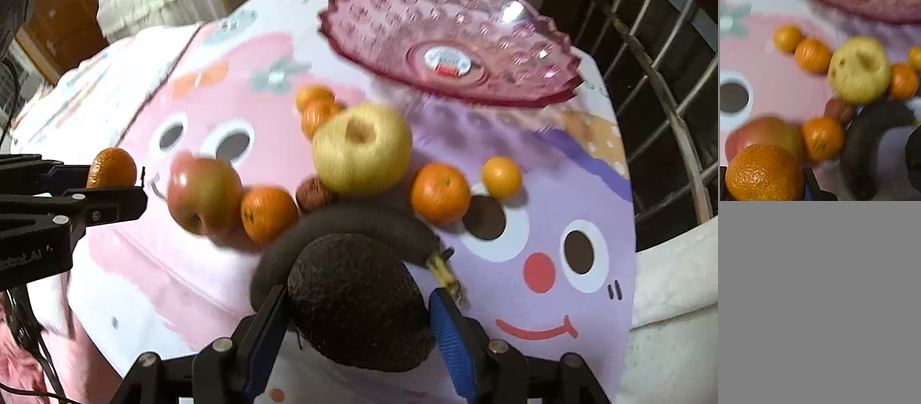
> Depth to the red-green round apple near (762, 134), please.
roughly 17.0 centimeters
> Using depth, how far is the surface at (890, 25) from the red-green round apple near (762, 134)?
roughly 25.4 centimeters
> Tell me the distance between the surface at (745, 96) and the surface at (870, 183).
roughly 16.1 centimeters
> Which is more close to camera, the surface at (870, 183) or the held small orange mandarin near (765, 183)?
the held small orange mandarin near (765, 183)
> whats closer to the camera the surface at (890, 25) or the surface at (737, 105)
the surface at (737, 105)
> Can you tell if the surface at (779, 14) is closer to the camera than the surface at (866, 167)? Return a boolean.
false
